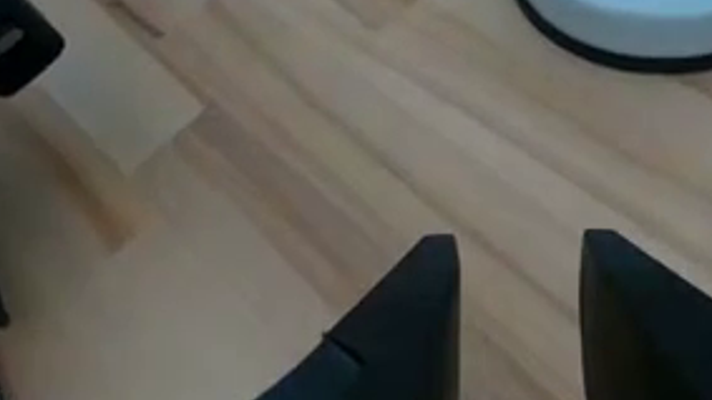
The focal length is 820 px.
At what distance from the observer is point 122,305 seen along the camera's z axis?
30.2 cm

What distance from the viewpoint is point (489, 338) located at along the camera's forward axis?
25.9 cm

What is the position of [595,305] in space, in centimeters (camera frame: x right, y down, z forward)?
(2.6, 1.2, 9.0)

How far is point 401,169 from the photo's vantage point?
0.981ft

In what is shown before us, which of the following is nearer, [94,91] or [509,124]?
[509,124]

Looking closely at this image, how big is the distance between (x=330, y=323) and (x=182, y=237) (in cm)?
7.0

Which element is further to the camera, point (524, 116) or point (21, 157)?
point (21, 157)

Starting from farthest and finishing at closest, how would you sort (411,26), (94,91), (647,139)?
(94,91) > (411,26) > (647,139)

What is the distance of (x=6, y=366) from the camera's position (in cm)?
30.2

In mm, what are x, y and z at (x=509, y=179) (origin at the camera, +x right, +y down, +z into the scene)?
(54, -7, 285)

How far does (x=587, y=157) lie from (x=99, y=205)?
186 millimetres

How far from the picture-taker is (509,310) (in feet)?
0.858

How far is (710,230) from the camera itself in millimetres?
256

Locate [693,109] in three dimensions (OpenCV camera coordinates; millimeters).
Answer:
(119, -32, 278)

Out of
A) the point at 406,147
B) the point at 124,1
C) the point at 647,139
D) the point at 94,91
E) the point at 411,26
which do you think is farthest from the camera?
the point at 124,1

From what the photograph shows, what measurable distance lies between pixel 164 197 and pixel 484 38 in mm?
138

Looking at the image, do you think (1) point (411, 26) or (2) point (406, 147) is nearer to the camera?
(2) point (406, 147)

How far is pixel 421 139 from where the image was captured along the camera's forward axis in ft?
0.994

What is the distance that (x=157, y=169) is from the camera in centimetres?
32.9

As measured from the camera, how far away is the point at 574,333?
9.95 inches

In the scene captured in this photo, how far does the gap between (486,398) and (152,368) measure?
113 mm

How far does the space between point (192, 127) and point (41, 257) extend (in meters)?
0.074

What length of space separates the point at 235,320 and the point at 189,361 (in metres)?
0.019
